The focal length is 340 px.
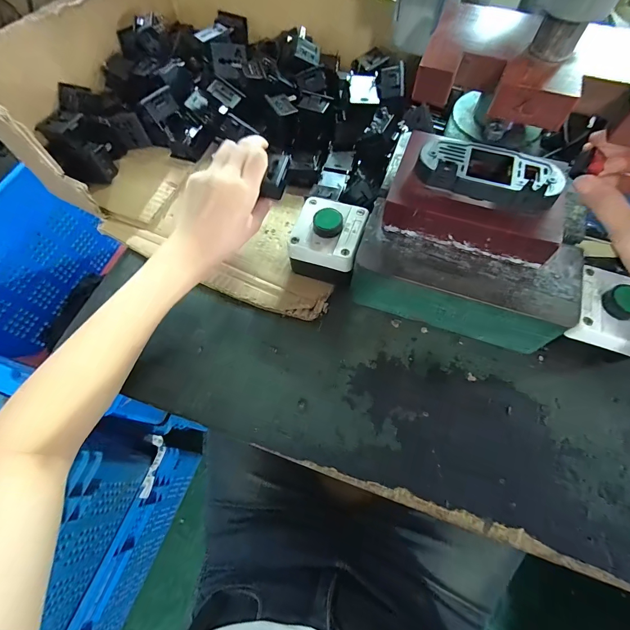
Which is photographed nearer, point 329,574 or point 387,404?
point 387,404

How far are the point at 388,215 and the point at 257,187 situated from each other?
118 mm

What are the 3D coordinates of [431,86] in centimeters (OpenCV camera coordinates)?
(7.1, -14.0, 20.9)

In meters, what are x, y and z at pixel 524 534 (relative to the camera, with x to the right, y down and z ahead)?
(0.168, 0.176, 0.273)

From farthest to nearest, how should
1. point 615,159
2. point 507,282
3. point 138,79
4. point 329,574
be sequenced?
point 138,79
point 329,574
point 507,282
point 615,159

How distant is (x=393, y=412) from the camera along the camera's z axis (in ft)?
1.034

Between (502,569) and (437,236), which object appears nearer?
(437,236)

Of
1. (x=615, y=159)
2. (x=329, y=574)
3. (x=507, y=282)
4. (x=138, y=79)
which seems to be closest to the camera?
(x=615, y=159)

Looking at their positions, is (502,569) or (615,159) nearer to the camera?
(615,159)

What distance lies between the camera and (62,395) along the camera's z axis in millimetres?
274

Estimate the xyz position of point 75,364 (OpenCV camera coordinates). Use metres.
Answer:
(-0.199, 0.041, 0.283)

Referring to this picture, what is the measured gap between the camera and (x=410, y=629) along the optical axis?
0.380 meters

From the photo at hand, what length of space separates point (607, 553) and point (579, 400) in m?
0.118

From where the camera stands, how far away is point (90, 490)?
1.746 ft

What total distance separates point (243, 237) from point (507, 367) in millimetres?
286

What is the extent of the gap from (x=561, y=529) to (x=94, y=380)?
400mm

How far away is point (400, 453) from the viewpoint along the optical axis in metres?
0.301

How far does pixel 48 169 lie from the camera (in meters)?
0.354

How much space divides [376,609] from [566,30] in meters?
0.528

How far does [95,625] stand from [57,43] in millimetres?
982

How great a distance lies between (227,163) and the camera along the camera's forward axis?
29.4cm

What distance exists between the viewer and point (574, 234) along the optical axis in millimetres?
317

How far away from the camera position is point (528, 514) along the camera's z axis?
27.8 centimetres
